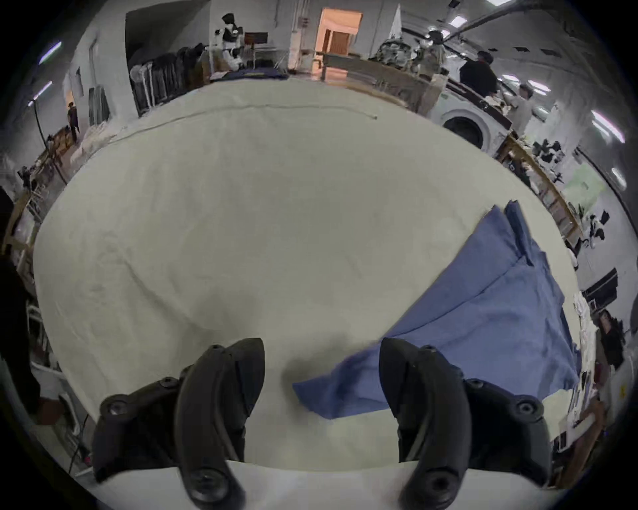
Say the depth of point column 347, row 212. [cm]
Around 20.2 centimetres.
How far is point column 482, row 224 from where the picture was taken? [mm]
I'd say 249 millimetres.
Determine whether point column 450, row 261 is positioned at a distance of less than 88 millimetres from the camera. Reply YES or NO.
NO
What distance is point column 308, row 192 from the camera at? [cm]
Around 20.7 centimetres.
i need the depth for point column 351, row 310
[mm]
Around 152 millimetres.
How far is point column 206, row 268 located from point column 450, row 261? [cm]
Close to 26.5 centimetres.
